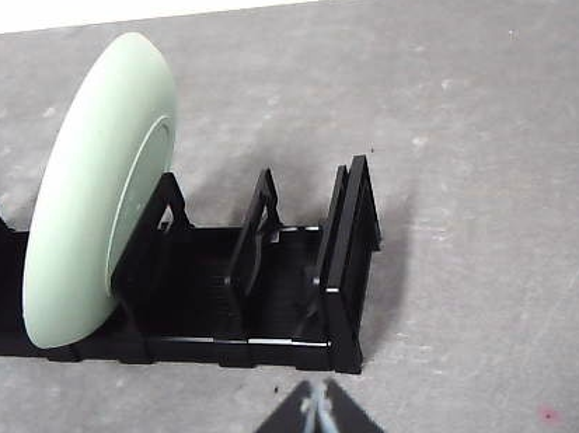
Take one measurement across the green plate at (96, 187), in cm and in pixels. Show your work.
Physical size ≈ 17.9 cm
Edge pixels: (38, 345), (154, 46)
Size in pixels = √((154 − 38)² + (345 − 46)²) = 321 px
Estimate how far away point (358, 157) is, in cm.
40.6
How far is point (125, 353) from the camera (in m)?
0.42
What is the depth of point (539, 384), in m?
0.36
